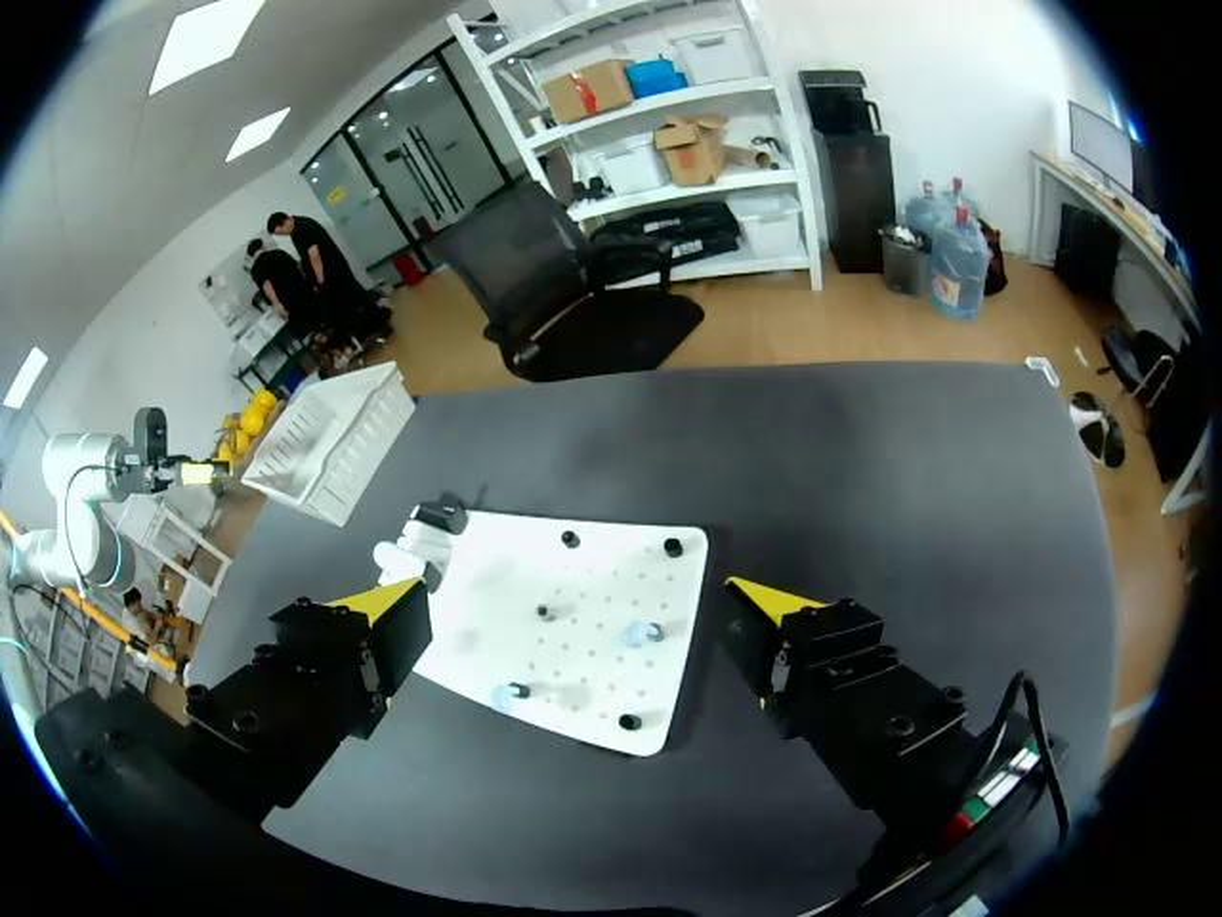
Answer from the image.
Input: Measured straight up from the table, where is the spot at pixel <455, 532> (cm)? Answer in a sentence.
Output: Its height is 1.7cm.
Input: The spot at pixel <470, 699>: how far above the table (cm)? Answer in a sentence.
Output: It's 0.0cm up.
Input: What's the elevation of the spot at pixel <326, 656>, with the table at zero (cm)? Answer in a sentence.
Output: It's 21.6cm up.
